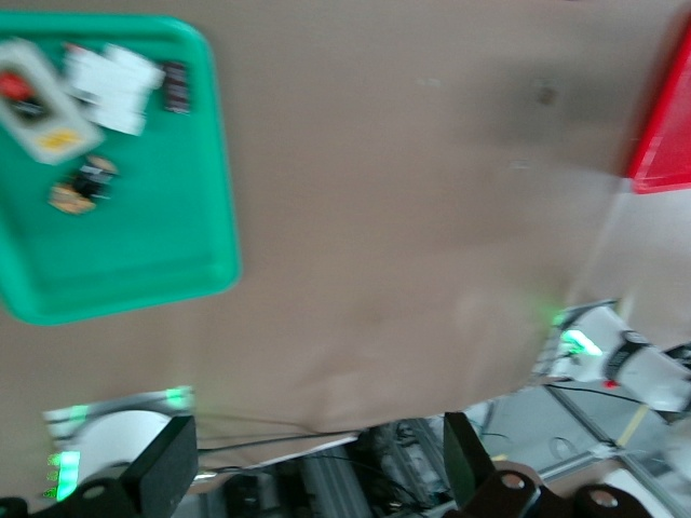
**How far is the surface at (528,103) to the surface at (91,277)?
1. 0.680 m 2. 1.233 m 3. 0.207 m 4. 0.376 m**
1

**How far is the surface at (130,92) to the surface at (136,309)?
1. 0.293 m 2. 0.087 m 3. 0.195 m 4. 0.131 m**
1

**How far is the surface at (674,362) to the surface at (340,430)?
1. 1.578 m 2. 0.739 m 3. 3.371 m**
2

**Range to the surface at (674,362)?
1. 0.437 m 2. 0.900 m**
2

